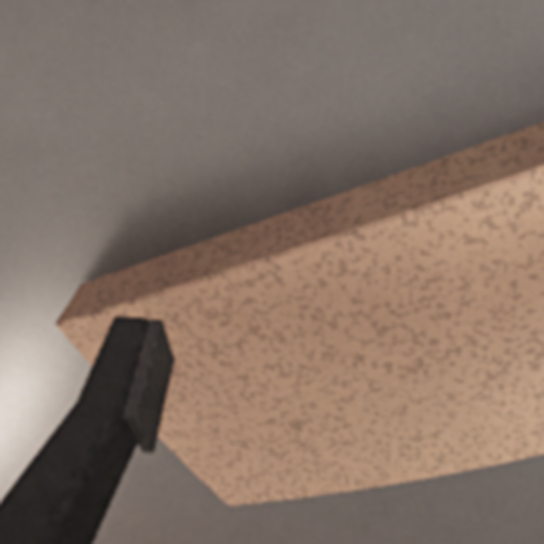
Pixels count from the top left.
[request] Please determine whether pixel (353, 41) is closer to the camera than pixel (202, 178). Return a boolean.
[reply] True
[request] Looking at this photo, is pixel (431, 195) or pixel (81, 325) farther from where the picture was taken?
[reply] Pixel (81, 325).
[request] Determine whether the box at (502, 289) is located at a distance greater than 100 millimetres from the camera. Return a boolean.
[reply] True
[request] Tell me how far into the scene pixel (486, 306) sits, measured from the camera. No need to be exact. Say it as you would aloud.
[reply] One hundred sixty-three millimetres.
